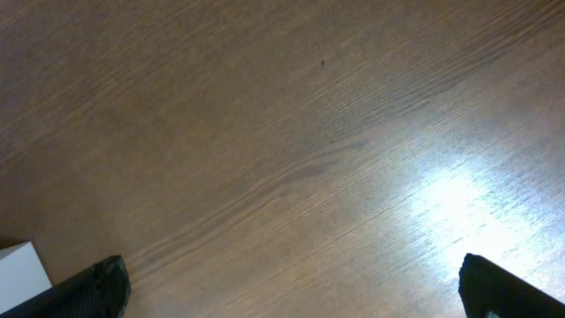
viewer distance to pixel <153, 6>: 30.2 centimeters.
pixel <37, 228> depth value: 33.4 centimeters.
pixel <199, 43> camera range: 30.9 centimeters.
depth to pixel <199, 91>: 31.7 centimeters.
